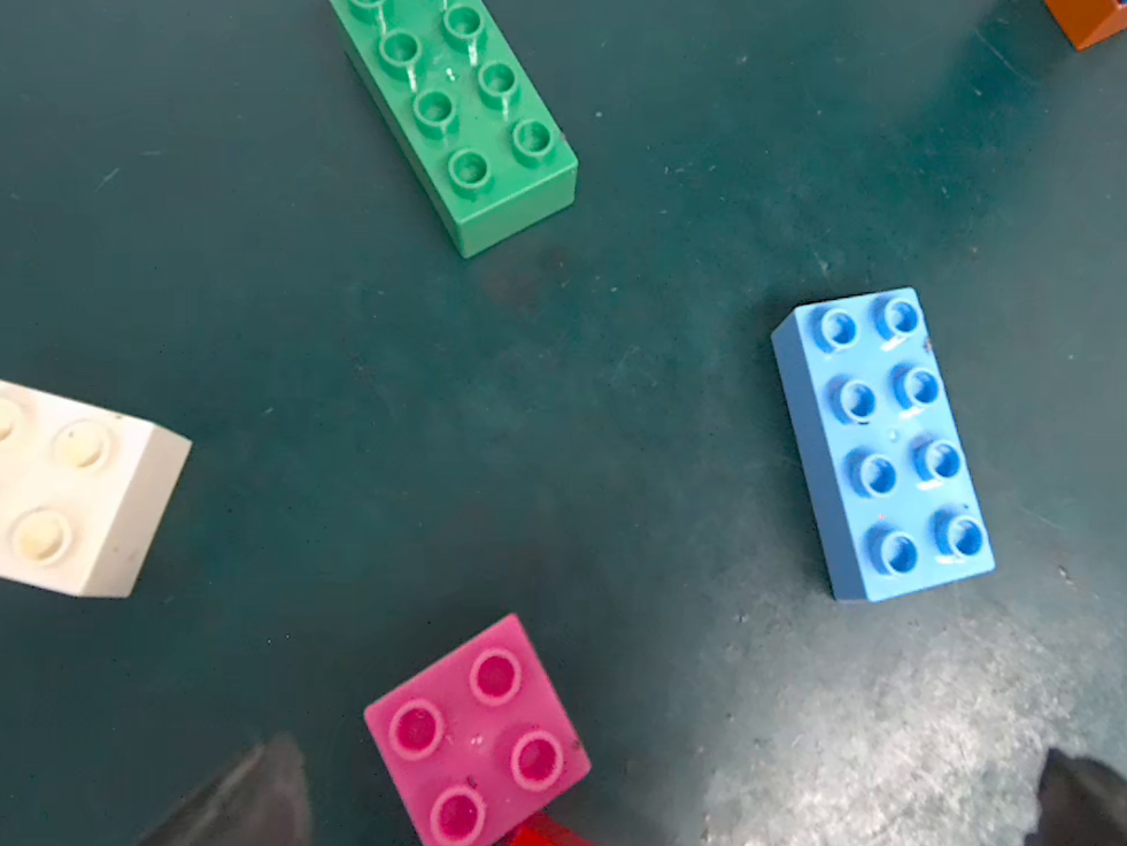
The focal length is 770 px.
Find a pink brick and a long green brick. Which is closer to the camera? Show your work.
Pink brick: at (471, 730), depth ≈ 14.3 cm
Long green brick: at (441, 69), depth ≈ 17.9 cm
Compare the depths: 14.3 < 17.9
Closer to the camera: pink brick
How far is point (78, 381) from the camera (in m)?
0.165
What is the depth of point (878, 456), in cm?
16.7
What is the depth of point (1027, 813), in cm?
17.3
